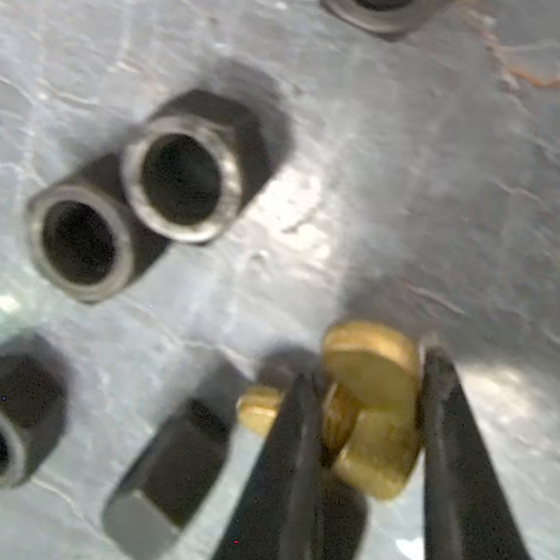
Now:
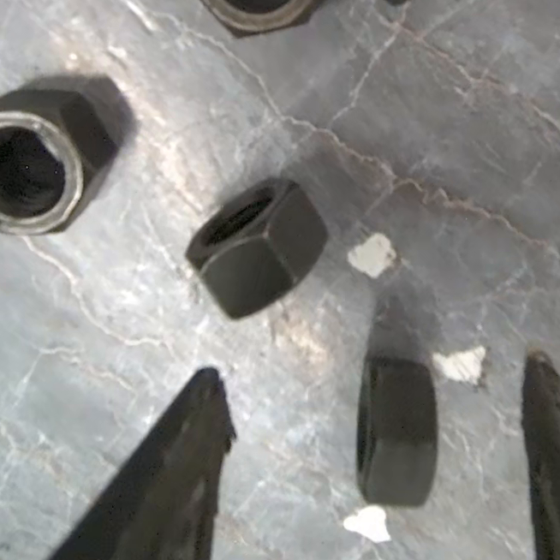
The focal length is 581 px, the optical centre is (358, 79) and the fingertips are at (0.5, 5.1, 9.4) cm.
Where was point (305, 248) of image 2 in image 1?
[186, 486]
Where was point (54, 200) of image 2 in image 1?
[8, 462]
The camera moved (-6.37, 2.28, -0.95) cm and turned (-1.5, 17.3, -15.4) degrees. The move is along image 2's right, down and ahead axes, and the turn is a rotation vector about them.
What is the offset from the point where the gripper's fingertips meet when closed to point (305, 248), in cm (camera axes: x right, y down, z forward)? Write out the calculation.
In image 1: (186, 486)
Lens distortion: small
Without the rotation = (186, 486) rotated by (1.5, -17.3, 15.4) degrees = (-150, 441)
Parallax in x = -150 − 305 = -455 px
Pixels from centre = -150 − 358 = -508 px
Depth = (focal length × move right − pixels from centre × move ahead) ÷ parallax = (581 × (-6.37) − (-508) × (-0.95)) ÷ (-455) = (-3700.97 − 482.6) ÷ (-455) = -4183.57 ÷ (-455) = 9.2 cm
Right of the camera ≈ -0.8 cm
Down from the camera ≈ 2.5 cm
Offset = (right, down, depth) − fingertips = (-0.8, 2.5, 9.2) − (0.5, 5.1, 9.4) = (-1.3, -2.6, -0.2) cm
Between the fingers? no
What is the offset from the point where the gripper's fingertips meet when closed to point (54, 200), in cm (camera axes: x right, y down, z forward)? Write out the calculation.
In image 1: (8, 462)
Lens distortion: small
Without the rotation = (8, 462) rotated by (1.5, -17.3, 15.4) degrees = (-415, 394)
Parallax in x = -415 − 54 = -469 px
Pixels from centre = -415 − 358 = -773 px
Depth = (focal length × move right − pixels from centre × move ahead) ÷ parallax = (581 × (-6.37) − (-773) × (-0.95)) ÷ (-469) = (-3700.97 − 734.35) ÷ (-469) = -4435.32 ÷ (-469) = 9.5 cm
Right of the camera = (x − centre x) × depth ÷ focal length = (54 − 358) × 9.5 ÷ 581 = -5.0 cm
Down from the camera = (y − centre y) × depth ÷ focal length = (200 − 79) × 9.5 ÷ 581 = 2.0 cm
Offset = (right, down, depth) − fingertips = (-5.0, 2.0, 9.5) − (0.5, 5.1, 9.4) = (-5.5, -3.1, 0.1) cm
Between the fingers? no
